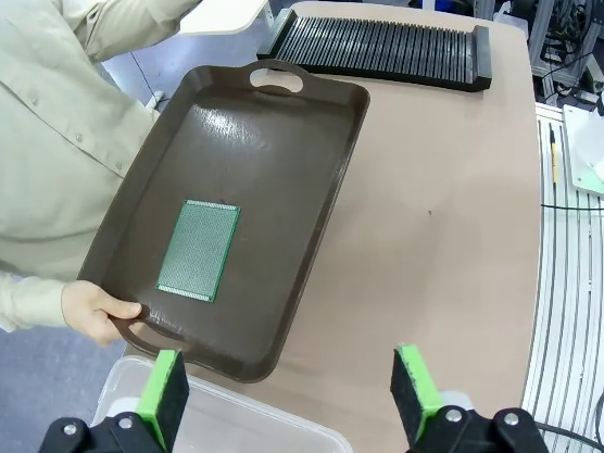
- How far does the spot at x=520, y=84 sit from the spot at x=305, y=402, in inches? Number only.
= 28.0
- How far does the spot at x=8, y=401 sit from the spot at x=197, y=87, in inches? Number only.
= 71.8
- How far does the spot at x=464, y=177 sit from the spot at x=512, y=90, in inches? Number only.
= 9.9
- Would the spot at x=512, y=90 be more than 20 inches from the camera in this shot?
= yes
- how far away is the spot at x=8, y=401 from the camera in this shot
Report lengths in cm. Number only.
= 139.3
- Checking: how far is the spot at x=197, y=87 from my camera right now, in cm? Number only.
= 62.6
